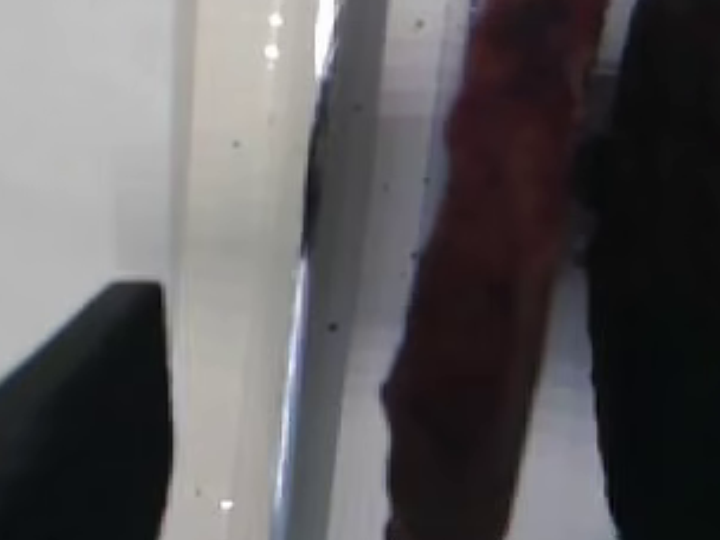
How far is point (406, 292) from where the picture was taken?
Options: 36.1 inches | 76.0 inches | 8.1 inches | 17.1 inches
8.1 inches
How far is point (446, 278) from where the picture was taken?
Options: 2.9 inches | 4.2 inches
4.2 inches
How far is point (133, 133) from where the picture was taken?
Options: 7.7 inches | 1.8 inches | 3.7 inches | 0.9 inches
7.7 inches
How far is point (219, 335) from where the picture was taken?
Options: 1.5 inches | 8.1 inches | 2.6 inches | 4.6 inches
8.1 inches
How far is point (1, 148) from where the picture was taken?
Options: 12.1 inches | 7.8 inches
7.8 inches
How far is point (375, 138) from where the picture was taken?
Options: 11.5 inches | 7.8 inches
7.8 inches
